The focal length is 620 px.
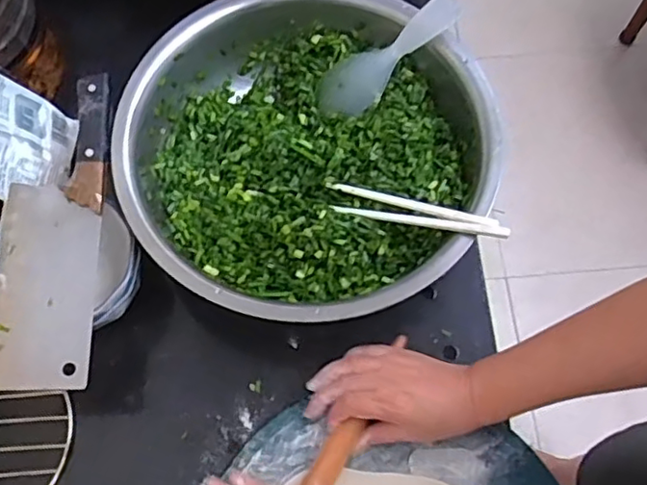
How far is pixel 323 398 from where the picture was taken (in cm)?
53.1

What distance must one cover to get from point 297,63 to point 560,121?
44.30 inches

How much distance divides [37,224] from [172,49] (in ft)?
0.686

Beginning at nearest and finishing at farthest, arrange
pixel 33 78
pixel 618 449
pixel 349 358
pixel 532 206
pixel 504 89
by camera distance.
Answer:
1. pixel 349 358
2. pixel 33 78
3. pixel 618 449
4. pixel 532 206
5. pixel 504 89

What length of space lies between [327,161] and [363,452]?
267 millimetres

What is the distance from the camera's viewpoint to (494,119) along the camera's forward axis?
0.563 m

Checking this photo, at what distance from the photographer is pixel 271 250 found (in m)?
0.572

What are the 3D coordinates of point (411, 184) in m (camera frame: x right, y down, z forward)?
(0.080, -0.053, 0.572)

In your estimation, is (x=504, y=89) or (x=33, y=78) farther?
(x=504, y=89)

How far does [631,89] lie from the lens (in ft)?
5.366

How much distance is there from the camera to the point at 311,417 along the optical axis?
548mm

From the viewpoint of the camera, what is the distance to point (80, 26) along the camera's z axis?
0.752 metres

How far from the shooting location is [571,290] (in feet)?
4.508

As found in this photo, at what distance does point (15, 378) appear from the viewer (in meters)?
0.490

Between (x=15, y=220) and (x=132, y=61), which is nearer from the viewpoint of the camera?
(x=15, y=220)

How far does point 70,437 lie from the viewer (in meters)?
0.559

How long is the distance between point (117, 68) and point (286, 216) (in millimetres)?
360

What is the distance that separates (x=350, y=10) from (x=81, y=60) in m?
0.339

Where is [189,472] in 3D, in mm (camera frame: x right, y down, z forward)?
(-121, 206, 547)

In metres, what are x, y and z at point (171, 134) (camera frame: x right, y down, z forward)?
(-0.154, -0.110, 0.631)

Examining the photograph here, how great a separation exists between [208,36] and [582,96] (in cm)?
128.4

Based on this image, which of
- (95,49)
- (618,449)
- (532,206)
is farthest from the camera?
(532,206)

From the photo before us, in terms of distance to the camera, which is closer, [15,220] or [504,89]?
[15,220]
